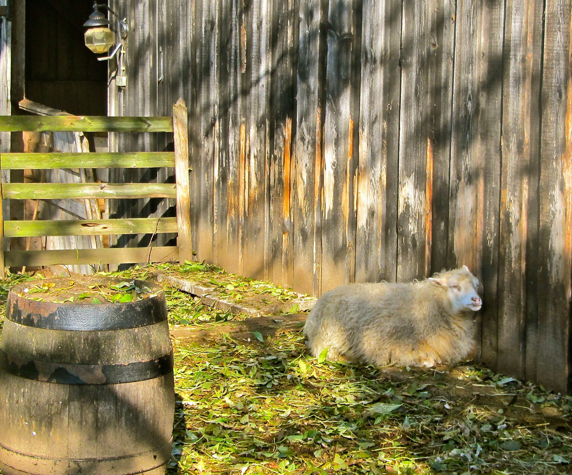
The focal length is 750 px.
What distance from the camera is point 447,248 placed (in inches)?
200

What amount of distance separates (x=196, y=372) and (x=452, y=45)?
2.72 m

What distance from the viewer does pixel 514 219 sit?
4.60m

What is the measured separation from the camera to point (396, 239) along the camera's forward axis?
217 inches

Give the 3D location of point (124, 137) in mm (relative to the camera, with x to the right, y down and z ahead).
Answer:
(-2252, -1391, 10404)

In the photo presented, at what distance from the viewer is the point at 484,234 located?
15.8ft

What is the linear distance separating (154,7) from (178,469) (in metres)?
7.27

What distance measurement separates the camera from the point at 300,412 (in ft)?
14.0

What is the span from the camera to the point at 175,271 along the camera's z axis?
314 inches

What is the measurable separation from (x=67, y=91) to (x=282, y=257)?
1157 centimetres

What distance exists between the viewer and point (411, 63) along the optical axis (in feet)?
17.4

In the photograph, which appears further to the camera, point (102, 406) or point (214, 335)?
point (214, 335)

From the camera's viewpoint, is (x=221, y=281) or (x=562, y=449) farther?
(x=221, y=281)

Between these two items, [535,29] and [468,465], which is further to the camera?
[535,29]

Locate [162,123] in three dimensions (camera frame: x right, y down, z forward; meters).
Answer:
(-1.43, -1.32, 8.67)

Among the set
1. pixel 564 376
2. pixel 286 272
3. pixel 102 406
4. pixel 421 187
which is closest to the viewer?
pixel 102 406

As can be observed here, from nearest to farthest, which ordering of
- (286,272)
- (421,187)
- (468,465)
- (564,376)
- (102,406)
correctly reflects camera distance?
(102,406) < (468,465) < (564,376) < (421,187) < (286,272)

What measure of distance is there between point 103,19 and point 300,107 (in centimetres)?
451

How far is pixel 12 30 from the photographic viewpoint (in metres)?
11.5

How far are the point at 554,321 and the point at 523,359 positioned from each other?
37cm

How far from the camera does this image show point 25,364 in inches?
119

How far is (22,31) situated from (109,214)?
11.5 feet

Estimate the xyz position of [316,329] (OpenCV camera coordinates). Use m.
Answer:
(0.21, 0.63, 5.16)
